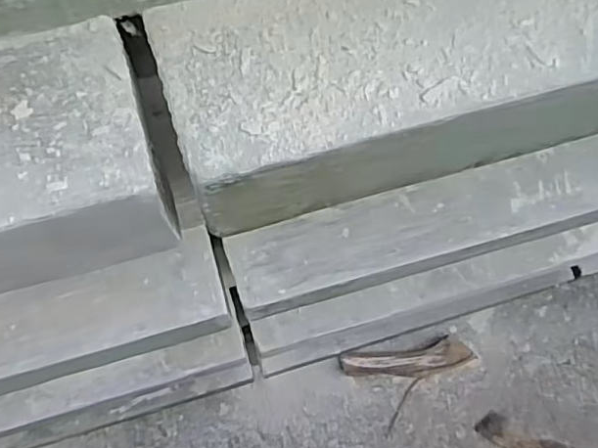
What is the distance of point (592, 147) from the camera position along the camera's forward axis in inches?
21.60

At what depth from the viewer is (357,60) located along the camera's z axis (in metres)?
0.257

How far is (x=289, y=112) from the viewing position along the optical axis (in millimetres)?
248

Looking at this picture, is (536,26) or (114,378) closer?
(536,26)

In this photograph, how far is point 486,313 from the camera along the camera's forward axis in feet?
5.180

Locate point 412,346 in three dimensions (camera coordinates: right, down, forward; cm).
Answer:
(29.2, 31.6, 152.0)

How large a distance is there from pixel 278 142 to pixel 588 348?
5.084 feet

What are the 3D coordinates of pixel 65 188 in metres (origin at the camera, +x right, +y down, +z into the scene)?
(-0.092, -0.014, 0.236)

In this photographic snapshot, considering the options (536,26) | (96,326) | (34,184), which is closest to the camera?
(34,184)

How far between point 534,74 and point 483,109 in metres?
0.028

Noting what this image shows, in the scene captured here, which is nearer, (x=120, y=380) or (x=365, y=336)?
(x=120, y=380)

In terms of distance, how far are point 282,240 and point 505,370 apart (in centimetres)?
119.5

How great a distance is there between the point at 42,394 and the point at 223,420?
79.4cm

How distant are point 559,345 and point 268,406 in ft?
2.541

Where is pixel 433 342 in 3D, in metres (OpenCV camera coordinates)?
(0.346, 0.307, 1.524)

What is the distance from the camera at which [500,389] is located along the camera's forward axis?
1.509 meters

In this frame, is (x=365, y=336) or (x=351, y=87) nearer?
(x=351, y=87)

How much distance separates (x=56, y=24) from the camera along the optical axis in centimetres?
25.6

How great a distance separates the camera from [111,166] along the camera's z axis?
0.239 m

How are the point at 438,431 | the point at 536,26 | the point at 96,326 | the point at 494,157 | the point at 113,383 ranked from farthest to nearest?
the point at 438,431
the point at 113,383
the point at 96,326
the point at 494,157
the point at 536,26

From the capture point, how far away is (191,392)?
1.024 metres

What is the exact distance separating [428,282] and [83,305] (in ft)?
1.510

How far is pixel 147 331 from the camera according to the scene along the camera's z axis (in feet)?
1.628
